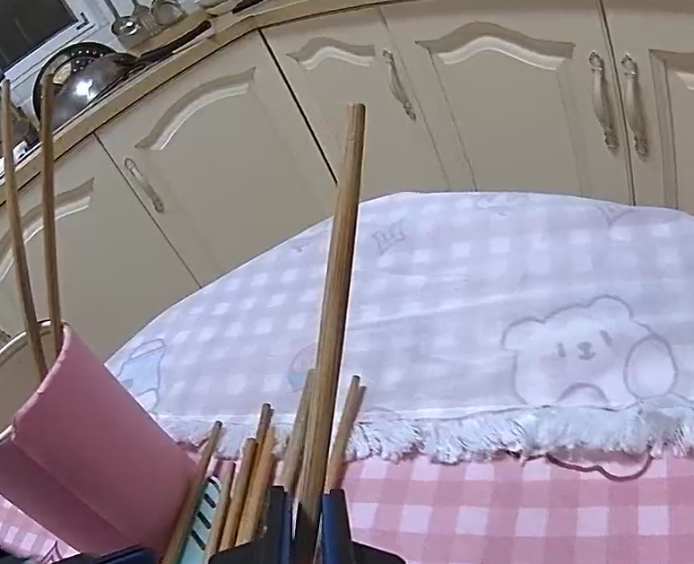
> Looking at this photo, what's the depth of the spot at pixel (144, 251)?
114.5cm
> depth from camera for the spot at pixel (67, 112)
110.4cm
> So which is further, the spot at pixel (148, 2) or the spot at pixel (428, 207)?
The spot at pixel (148, 2)
